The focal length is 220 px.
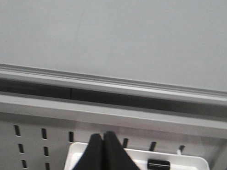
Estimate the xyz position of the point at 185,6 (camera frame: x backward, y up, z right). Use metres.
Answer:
(-0.209, 0.071, 0.065)

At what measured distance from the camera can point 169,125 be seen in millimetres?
287

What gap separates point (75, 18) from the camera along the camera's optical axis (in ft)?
0.718

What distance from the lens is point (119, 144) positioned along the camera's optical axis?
0.322 feet

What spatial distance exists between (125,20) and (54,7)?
68 millimetres

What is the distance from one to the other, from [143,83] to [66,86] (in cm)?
8.9

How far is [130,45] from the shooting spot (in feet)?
0.771

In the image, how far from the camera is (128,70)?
0.255 metres

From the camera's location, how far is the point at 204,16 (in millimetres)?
214

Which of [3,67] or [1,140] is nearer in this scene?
[3,67]

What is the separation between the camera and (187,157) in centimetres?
33.3

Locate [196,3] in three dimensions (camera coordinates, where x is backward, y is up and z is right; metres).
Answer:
(-0.207, 0.073, 0.074)

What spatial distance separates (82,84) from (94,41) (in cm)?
5.1

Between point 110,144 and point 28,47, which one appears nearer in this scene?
point 110,144

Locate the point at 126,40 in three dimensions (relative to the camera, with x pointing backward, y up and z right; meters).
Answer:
(-0.232, 0.046, 0.014)

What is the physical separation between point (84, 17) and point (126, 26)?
0.042 meters

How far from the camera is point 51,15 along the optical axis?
8.59 inches

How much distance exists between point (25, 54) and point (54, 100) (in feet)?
0.240

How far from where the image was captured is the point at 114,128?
314 millimetres

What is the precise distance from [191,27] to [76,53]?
11.8 centimetres

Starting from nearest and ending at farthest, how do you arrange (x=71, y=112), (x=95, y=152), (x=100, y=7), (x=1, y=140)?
1. (x=95, y=152)
2. (x=100, y=7)
3. (x=71, y=112)
4. (x=1, y=140)

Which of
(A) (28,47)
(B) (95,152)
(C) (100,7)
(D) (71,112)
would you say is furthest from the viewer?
(D) (71,112)
